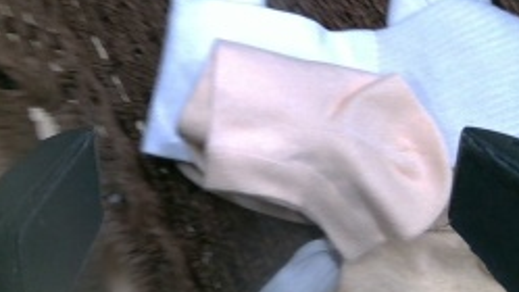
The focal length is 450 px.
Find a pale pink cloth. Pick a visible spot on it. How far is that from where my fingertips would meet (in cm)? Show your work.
Where the fingertips would meet: pixel (270, 149), depth ≈ 11.2 cm
Pale pink cloth: pixel (311, 134), depth ≈ 16.8 cm
Forward = object depth - fingertip depth = 16.8 - 11.2 = 5.6 cm
Right of the fingertips ≈ 2.0 cm
Down from the fingertips ≈ -0.2 cm
Total distance = √(forward² + right² + down²) = √(5.6² + 2.0² + (-0.2)²) = 5.9 cm
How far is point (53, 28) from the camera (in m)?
0.186
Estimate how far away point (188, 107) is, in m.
0.185
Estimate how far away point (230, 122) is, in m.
0.176
